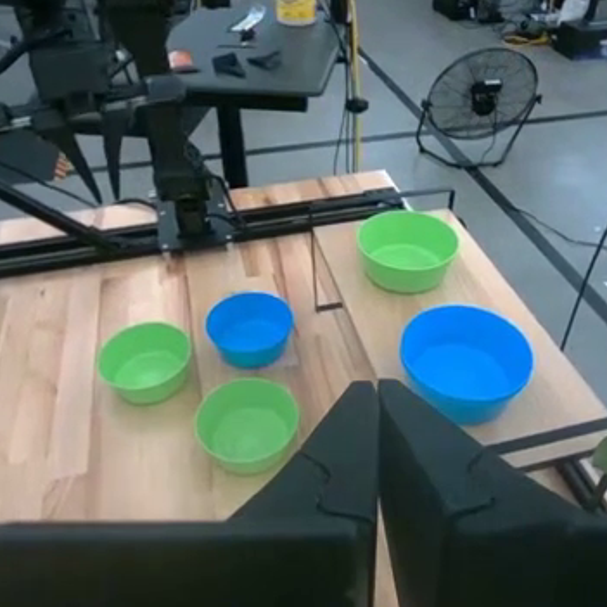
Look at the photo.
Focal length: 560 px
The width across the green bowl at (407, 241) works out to 111mm.
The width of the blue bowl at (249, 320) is 117mm.
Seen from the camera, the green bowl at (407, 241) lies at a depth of 700mm.
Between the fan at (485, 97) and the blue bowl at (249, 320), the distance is 2456mm.
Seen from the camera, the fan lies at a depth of 2825mm.
